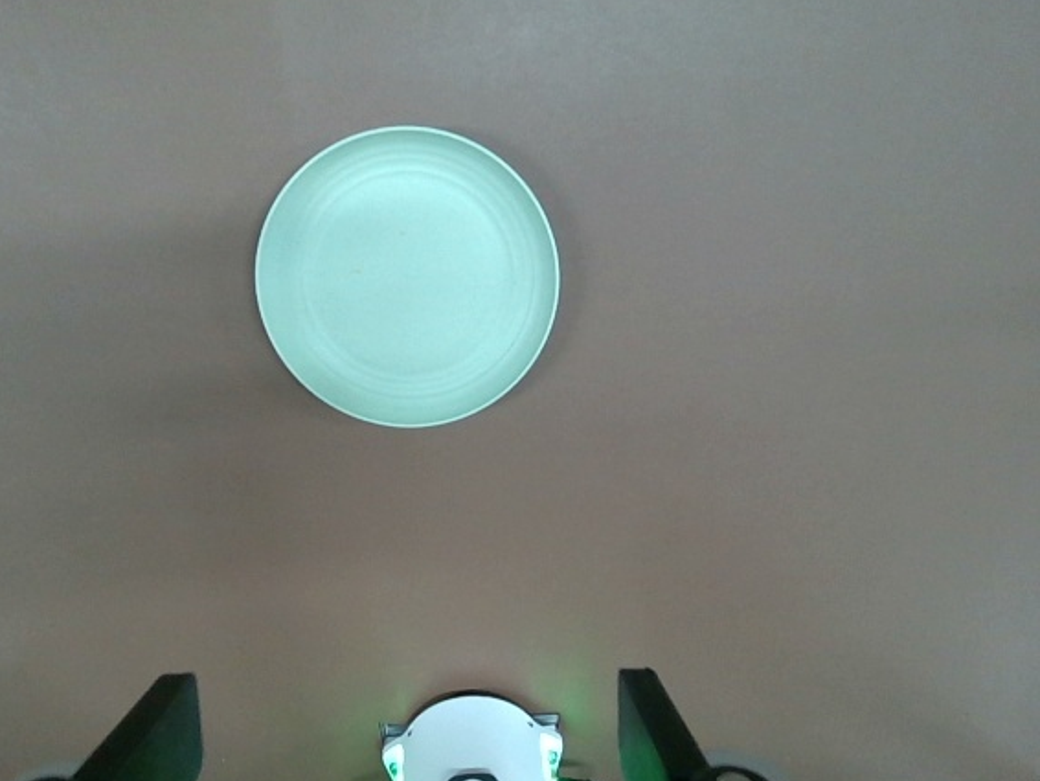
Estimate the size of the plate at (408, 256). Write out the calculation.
Physical size ≈ 22.5 cm
Opposite edges: (256, 277), (557, 277)
Apparent size = 557 - 256 = 301 px
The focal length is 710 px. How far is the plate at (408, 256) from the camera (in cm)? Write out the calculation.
Distance from the camera = focal length * physical size / apparent size = 710 * 22.5 / 301 = 53.1 cm
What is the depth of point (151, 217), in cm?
52.5
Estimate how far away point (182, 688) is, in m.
0.141
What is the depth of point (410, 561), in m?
0.653
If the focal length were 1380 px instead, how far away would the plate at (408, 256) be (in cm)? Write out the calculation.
Distance from the camera = focal length * physical size / apparent size = 1380 * 22.5 / 301 = 103.2 cm
